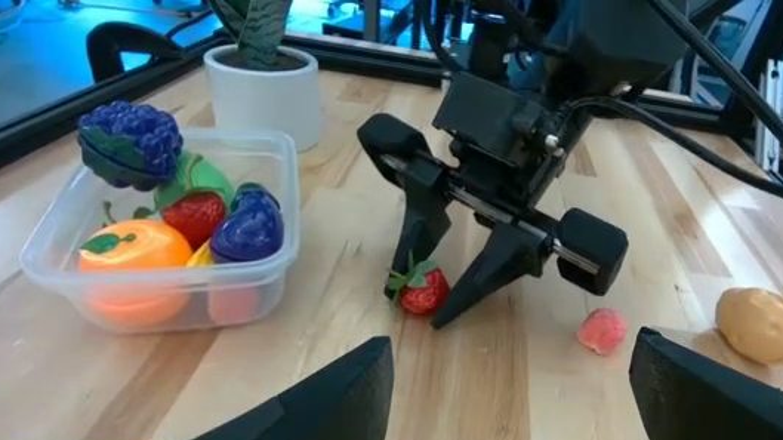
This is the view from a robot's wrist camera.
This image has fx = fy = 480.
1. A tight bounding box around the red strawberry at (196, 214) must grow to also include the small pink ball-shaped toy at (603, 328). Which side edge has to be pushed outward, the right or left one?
right
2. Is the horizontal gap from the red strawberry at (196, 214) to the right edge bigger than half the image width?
yes
